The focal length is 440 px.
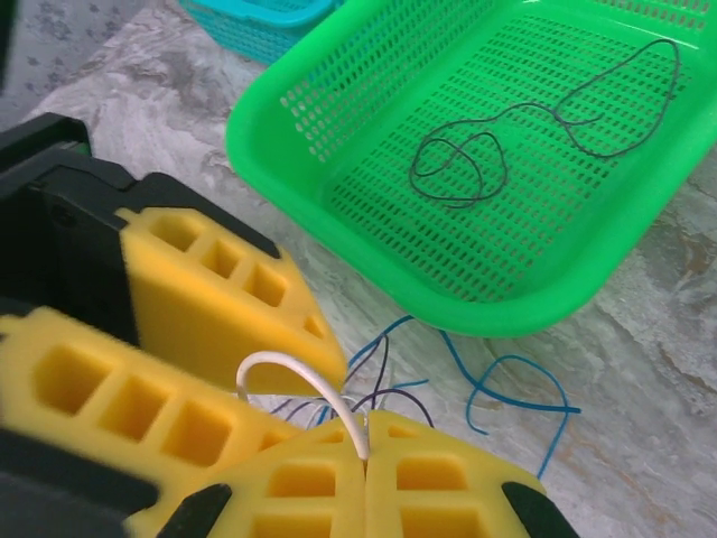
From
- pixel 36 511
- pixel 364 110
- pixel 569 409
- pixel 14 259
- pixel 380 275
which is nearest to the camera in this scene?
pixel 36 511

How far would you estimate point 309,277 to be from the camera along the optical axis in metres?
0.345

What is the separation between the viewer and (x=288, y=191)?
0.859ft

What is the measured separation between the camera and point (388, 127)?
0.391 m

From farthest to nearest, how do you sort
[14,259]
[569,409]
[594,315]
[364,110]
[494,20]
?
[494,20] > [364,110] > [594,315] > [569,409] > [14,259]

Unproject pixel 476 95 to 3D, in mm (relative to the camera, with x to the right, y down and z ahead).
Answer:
(103, -154, 386)

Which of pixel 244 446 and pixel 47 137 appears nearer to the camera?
pixel 244 446

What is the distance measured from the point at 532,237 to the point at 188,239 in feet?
0.863

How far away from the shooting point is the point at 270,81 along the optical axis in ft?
1.034

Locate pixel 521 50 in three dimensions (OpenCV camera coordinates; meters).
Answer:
(0.148, -0.201, 0.399)

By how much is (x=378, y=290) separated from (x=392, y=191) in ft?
0.287

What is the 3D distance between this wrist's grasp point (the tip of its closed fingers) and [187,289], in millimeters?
52

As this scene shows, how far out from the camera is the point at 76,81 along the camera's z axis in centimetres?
56.0

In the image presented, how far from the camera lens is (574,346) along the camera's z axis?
0.910 feet

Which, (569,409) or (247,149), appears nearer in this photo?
(569,409)

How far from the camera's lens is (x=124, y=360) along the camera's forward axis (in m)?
0.076

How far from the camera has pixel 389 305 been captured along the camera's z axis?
1.047 feet

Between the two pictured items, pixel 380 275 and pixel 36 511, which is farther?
pixel 380 275

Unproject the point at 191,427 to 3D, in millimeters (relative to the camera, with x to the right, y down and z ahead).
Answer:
(-31, 29, 80)

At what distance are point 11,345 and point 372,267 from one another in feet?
0.549

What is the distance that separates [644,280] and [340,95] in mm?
261

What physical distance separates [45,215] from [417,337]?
0.792 feet

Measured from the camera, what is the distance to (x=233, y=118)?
11.97 inches

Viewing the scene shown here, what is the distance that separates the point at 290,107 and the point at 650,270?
0.278 meters

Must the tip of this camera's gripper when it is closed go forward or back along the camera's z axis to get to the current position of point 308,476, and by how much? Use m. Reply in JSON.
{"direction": "back", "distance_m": 0.021}

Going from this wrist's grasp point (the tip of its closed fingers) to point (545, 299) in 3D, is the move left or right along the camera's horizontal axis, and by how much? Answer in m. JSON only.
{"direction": "right", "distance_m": 0.083}

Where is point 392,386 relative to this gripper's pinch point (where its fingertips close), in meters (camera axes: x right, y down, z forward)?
(0.021, 0.042, 0.198)
